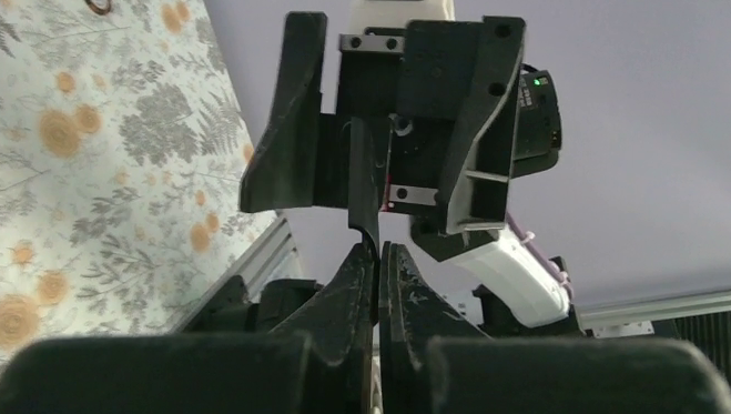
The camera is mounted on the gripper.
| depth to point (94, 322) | 45 cm |
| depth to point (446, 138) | 25 cm |
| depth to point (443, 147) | 25 cm |
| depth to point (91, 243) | 47 cm |
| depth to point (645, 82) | 71 cm |
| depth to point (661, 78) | 71 cm |
